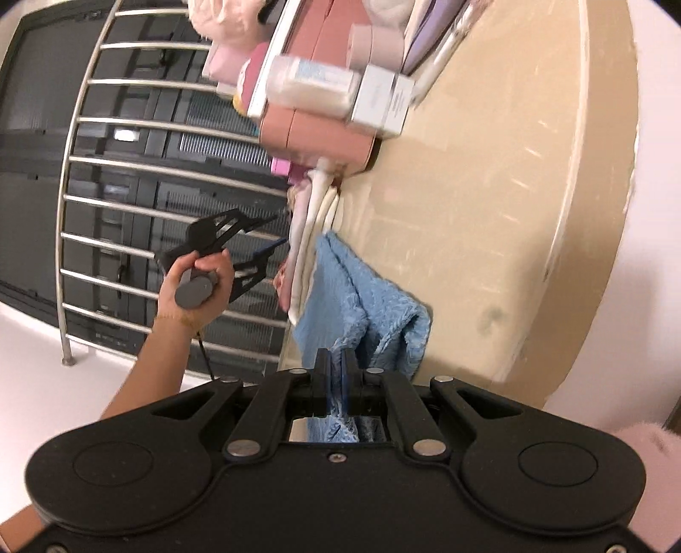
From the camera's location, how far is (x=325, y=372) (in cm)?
10.3

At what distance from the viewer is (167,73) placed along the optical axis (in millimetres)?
716

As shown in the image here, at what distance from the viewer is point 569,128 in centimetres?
6.8

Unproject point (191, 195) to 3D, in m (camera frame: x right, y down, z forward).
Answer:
(-0.442, -0.256, 0.871)

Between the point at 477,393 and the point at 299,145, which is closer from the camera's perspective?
the point at 477,393

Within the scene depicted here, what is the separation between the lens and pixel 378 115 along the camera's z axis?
24.6cm

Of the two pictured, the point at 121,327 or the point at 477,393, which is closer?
the point at 477,393

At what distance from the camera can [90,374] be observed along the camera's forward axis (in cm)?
89.1

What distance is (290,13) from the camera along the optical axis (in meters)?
0.254

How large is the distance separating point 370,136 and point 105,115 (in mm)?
968

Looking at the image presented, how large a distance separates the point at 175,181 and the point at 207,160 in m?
0.128

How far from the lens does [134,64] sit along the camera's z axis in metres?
0.675

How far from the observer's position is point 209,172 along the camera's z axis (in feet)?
2.685

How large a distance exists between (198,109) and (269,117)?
0.654 m

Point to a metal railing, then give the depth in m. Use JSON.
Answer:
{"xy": [127, 164], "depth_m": 0.770}

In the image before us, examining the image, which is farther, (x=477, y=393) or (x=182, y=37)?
(x=182, y=37)

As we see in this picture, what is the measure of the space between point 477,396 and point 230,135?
879mm

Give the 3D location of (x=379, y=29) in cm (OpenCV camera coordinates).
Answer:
(3.9, -22.8, 22.0)
